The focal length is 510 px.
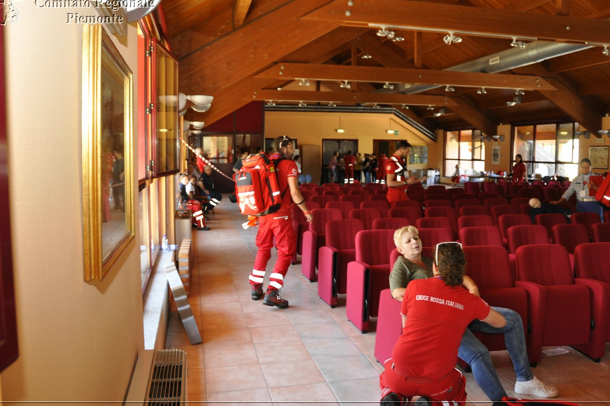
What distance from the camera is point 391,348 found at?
332 centimetres

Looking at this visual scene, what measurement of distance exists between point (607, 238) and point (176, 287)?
4.41 metres

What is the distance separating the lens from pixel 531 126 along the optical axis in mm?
19831

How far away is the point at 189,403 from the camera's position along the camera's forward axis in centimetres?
301

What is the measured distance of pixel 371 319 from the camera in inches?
180

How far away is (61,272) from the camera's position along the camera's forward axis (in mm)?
1202

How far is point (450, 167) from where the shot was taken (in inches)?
1010

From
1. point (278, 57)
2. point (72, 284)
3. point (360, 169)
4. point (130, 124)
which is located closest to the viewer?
point (72, 284)

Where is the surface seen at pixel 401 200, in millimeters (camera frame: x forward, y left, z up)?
(7577, -1445, 43)

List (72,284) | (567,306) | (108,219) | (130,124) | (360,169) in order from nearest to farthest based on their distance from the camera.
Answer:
(72,284) → (108,219) → (130,124) → (567,306) → (360,169)

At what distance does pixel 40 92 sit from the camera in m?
1.06

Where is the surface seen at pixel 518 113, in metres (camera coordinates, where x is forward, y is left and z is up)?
(19.79, -8.39, 3.51)

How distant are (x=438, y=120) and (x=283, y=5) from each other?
19.5m

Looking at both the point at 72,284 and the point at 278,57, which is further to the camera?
the point at 278,57

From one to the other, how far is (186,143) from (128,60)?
37.3ft

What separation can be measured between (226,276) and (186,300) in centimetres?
216

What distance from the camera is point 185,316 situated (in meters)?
3.97

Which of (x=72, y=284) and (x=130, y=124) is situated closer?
(x=72, y=284)

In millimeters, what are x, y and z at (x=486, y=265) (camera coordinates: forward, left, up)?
(3680, -1325, -457)

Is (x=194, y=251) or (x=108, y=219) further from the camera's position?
(x=194, y=251)

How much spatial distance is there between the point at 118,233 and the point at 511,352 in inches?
98.6

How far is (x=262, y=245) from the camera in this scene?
5037 millimetres

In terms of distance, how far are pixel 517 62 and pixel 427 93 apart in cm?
748
